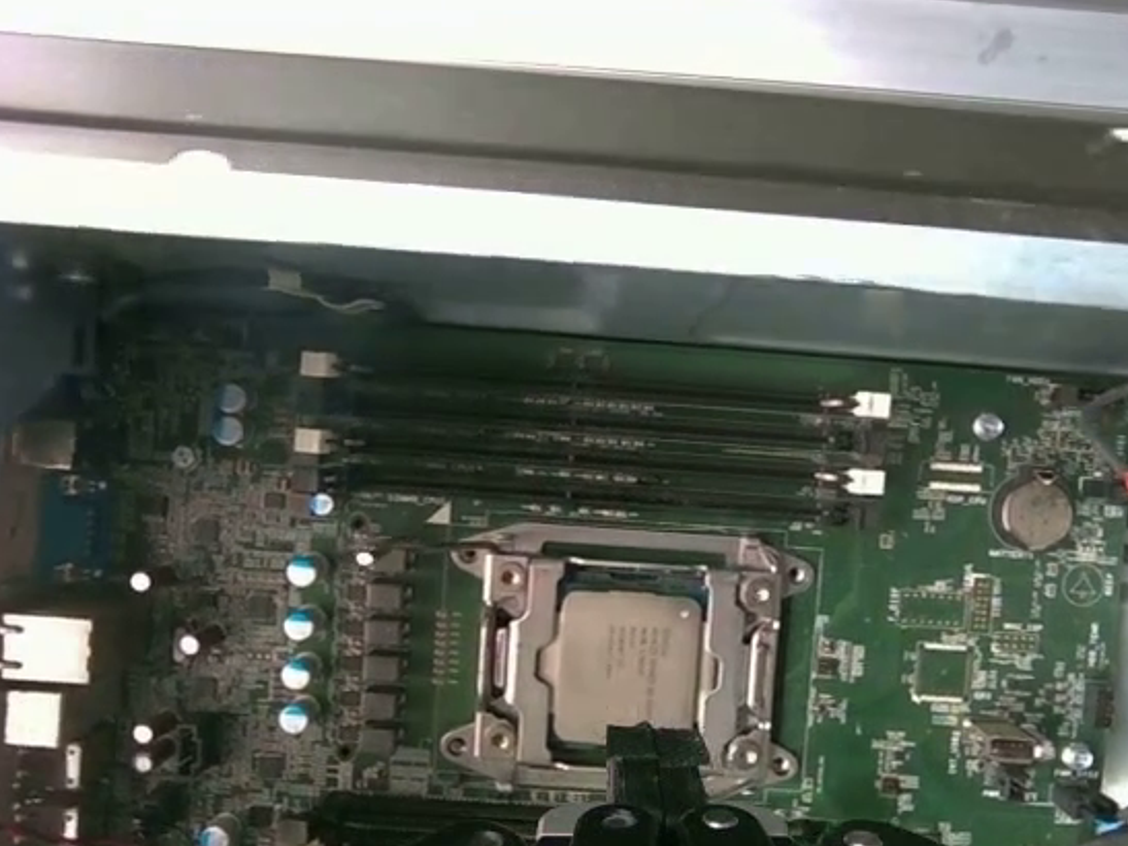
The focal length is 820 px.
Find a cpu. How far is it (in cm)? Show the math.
Position in the image: (619, 657)
Edge pixels: (541, 668), (698, 668)
Size in pixels = 698 - 541 = 157 px
Real size ≈ 4.5 cm
Distance = focal length * real size / size in pixels = 820 * 4.5 / 157 = 23.5 cm
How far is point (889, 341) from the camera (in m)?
0.22
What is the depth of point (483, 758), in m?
0.23
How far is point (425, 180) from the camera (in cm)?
8.4
